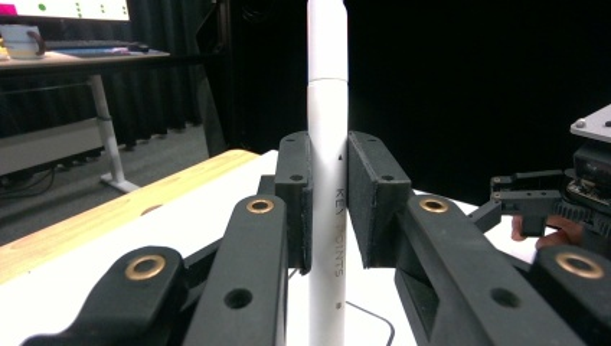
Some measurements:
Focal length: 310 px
Estimate the distance from the camera to the distant desk near x=79, y=61.
101.0cm
Identify whichever of the white mug near x=22, y=42 and pixel x=26, y=229 lies farther from the camera.
pixel x=26, y=229
Give me the range from the camera to pixel x=234, y=178.
50.3cm
